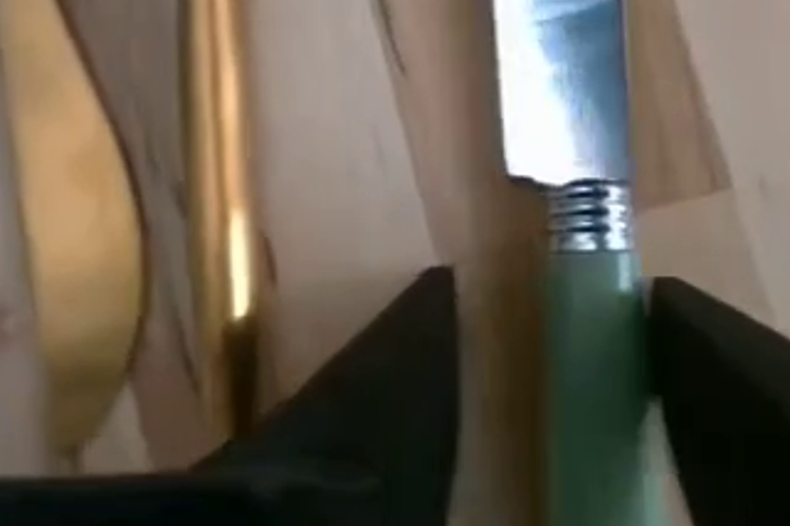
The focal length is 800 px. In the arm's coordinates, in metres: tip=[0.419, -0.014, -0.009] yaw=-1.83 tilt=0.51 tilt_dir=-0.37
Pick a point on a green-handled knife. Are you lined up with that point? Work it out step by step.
Green-handled knife: at (559, 144)
Where the gripper would land: (575, 303)
Error right in the image ≈ -0.003 m
Error up in the image ≈ 0.020 m
Image right, in the arm's axes = (cos(yaw), sin(yaw)) = (cos(-1.83), sin(-1.83)) = (-0.256, -0.967)
Image up, in the arm's axes = (-sin(yaw), cos(yaw)) = (0.967, -0.256)
Move = error right · image right + error up · image up = -0.003 · (-0.256, -0.967) + 0.020 · (0.967, -0.256) = (0.020, -0.002) m
Target = tip + move = (0.419, -0.014) + (0.020, -0.002) = (0.439, -0.016) m
Distance to move = √(0.020² + (-0.002)²) = 0.02010 m
Lined up (within 0.02 m)? 0.02010 ≥ 0.02, so no
